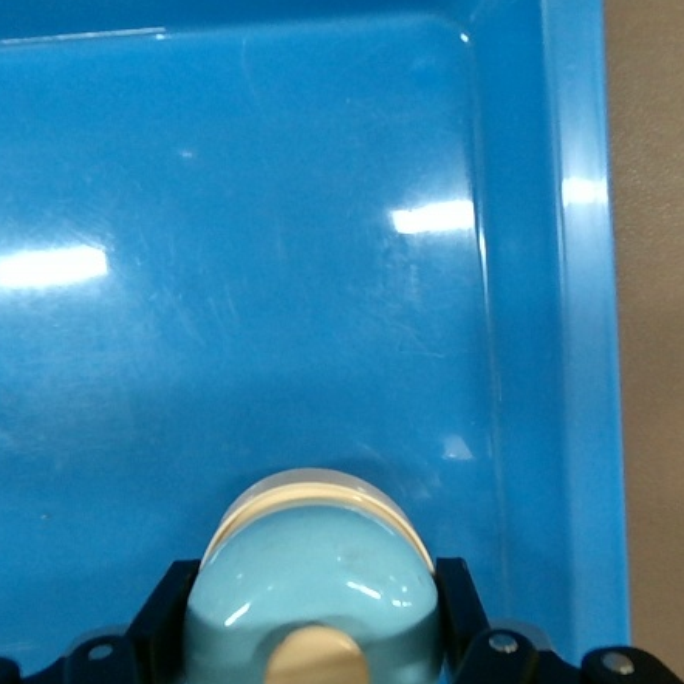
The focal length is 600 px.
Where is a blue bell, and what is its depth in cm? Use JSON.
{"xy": [310, 610], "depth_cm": 11.8}
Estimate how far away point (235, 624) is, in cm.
11.8
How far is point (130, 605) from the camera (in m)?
0.175
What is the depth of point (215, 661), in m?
0.118
